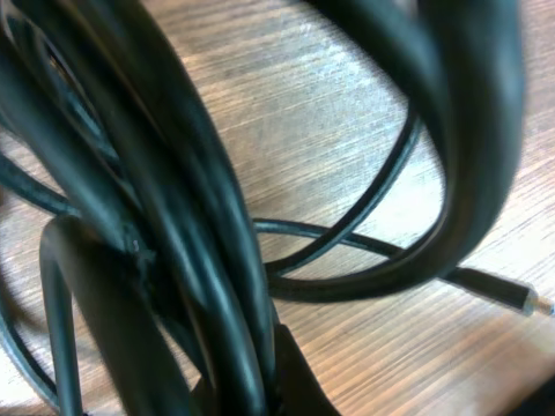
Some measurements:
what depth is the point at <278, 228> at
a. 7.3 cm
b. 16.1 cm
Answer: b
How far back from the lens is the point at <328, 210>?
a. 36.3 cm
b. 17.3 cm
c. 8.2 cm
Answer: b
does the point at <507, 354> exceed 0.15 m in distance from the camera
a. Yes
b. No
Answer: a
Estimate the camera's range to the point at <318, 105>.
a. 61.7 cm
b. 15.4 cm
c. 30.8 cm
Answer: b
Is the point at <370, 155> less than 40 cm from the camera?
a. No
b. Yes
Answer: b
